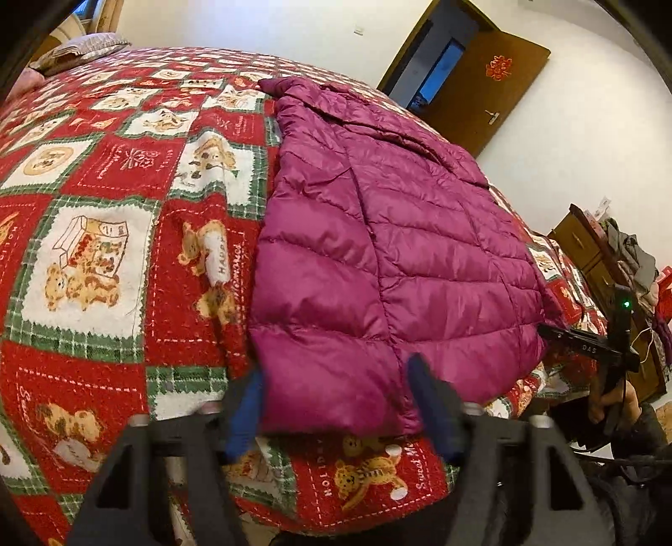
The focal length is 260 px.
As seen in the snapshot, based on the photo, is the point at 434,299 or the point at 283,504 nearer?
the point at 283,504

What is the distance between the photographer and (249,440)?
0.238ft

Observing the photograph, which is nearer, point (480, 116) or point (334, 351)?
point (334, 351)

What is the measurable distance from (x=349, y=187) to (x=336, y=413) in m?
0.165

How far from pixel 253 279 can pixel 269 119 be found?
9.13 inches

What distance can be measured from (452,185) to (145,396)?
0.410m

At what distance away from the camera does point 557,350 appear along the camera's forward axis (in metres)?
0.249

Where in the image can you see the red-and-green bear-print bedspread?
(105, 235)

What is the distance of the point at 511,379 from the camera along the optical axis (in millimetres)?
187

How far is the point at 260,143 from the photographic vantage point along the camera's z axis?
0.671ft

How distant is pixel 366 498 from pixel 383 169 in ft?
0.885

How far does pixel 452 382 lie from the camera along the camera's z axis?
145 mm

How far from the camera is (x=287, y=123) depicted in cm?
21.9

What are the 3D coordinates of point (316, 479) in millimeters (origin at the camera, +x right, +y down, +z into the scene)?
(-11, 96, 105)

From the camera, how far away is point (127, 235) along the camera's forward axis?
10.3cm

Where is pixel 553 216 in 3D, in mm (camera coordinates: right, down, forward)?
(1682, -568, 1441)

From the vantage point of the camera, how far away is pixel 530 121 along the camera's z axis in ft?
4.794

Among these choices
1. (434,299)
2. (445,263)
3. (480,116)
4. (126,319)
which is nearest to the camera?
(126,319)
